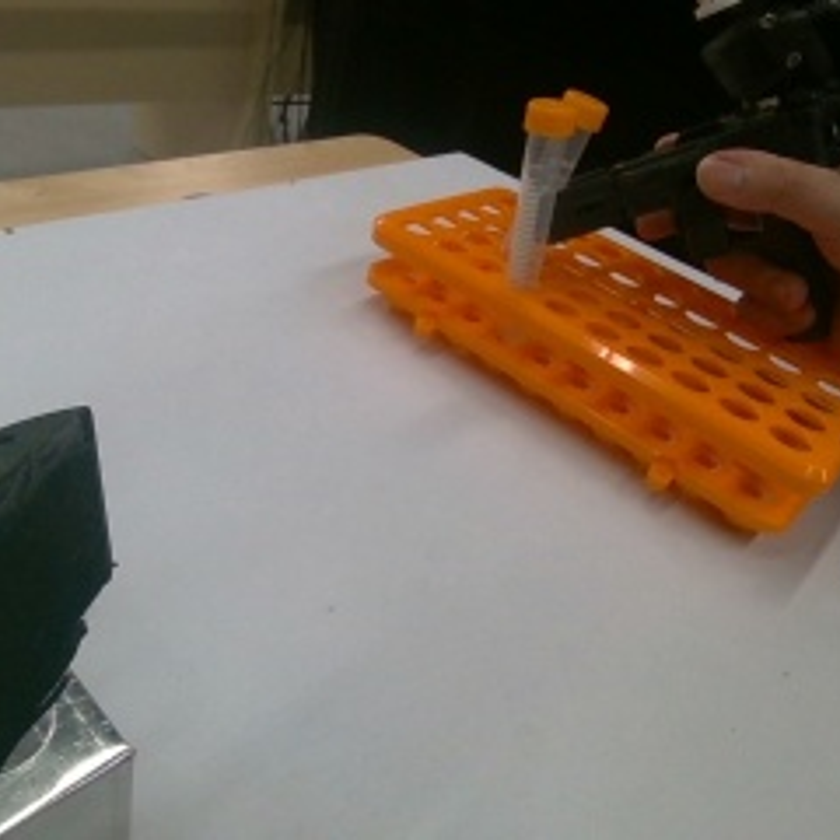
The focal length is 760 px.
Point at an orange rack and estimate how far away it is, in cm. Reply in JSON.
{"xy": [736, 411], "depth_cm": 32.0}
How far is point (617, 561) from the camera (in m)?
0.30
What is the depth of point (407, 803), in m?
0.21
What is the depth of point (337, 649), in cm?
24.0
